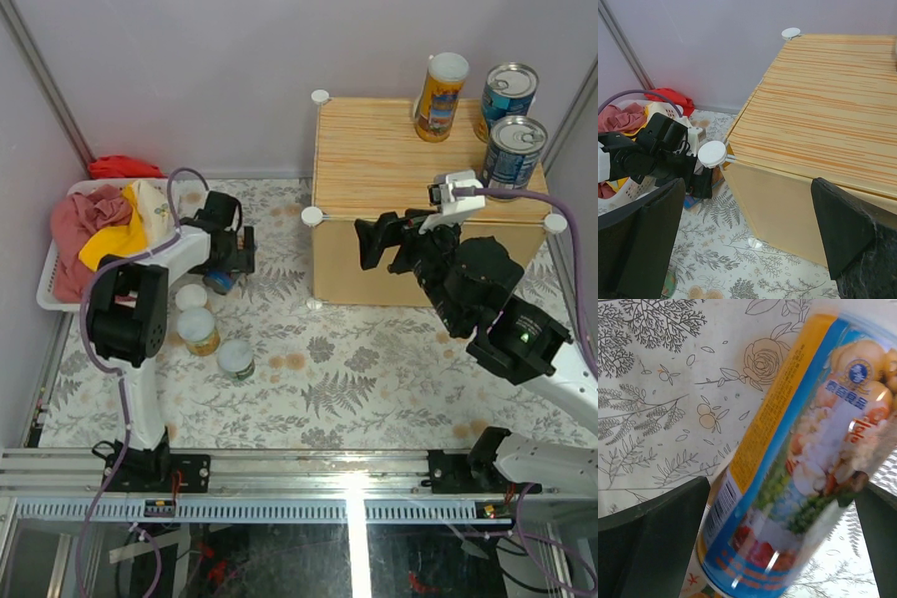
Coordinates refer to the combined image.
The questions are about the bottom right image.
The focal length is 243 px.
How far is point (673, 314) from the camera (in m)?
0.134
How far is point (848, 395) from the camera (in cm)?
8.2
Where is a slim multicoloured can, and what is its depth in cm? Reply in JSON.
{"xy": [820, 455], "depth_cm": 8.9}
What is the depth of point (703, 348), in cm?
14.0
